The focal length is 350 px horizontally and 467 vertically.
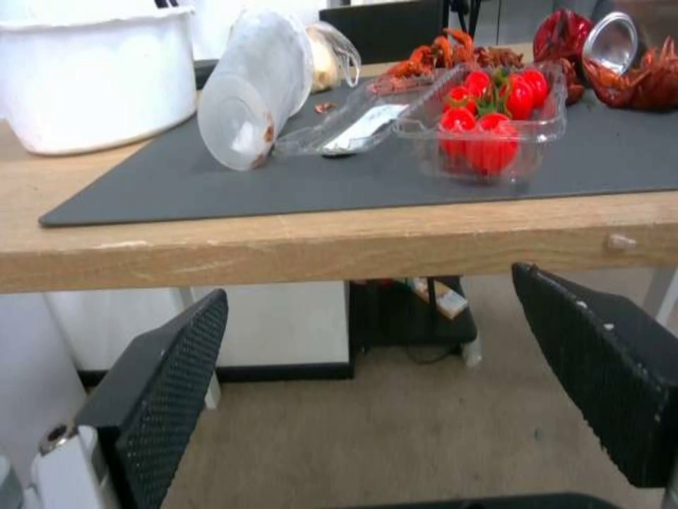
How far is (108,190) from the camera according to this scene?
0.880 ft

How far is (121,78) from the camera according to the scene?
0.337 m

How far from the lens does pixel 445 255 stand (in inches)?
7.48

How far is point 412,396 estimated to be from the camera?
111.9 cm

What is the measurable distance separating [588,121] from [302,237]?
27.0cm

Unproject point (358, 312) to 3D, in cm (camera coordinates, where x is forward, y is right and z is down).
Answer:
(126.3, 7.0, 14.4)

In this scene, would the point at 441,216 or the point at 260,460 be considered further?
the point at 260,460

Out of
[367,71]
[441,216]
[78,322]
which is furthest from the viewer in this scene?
[78,322]

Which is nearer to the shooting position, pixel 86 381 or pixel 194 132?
pixel 194 132

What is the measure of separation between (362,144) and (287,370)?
0.967 m

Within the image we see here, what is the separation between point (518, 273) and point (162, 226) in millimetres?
201

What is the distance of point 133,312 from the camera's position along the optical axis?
3.121 feet

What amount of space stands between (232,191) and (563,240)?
206mm

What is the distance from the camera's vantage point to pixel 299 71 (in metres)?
0.333

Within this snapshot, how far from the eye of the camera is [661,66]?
298 millimetres

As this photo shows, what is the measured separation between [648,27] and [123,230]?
0.536m

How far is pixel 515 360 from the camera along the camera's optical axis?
1.204m

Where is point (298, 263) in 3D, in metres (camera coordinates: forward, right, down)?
(0.198, -0.023, 0.001)

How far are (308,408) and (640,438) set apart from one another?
3.585ft

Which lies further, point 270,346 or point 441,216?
point 270,346

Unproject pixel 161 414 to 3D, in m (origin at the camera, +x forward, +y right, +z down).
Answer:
(0.081, -0.042, 0.027)

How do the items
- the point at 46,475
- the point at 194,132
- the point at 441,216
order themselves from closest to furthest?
the point at 46,475
the point at 441,216
the point at 194,132

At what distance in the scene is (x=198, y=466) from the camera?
0.988 meters
